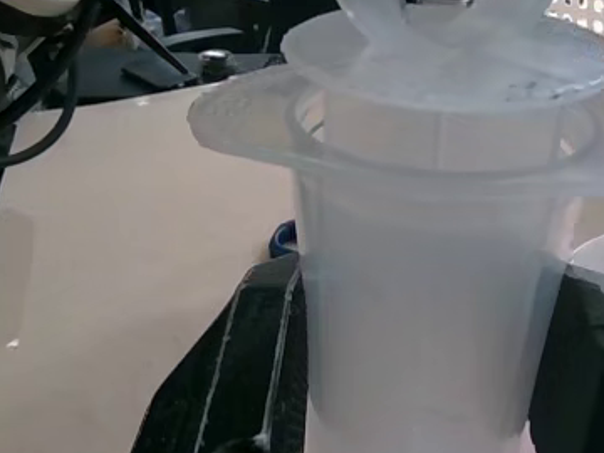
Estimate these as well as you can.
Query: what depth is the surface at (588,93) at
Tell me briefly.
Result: In this image, the depth of the surface at (588,93) is roughly 2.7 in.
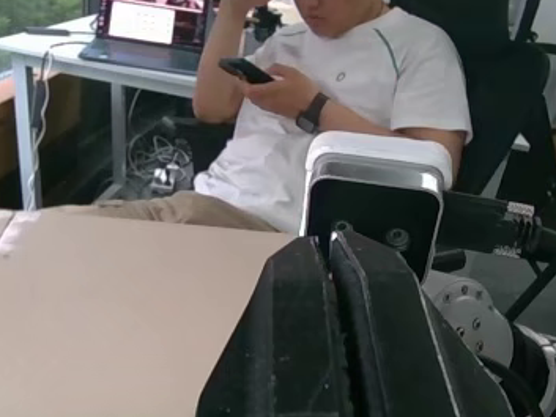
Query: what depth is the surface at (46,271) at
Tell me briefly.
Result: In this image, the depth of the surface at (46,271) is roughly 22.4 in.
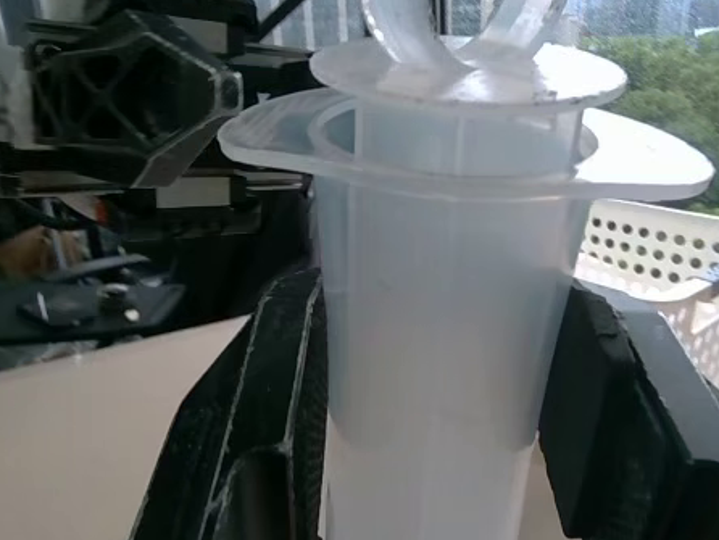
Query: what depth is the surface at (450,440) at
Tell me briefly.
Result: In this image, the depth of the surface at (450,440) is roughly 3.5 in.
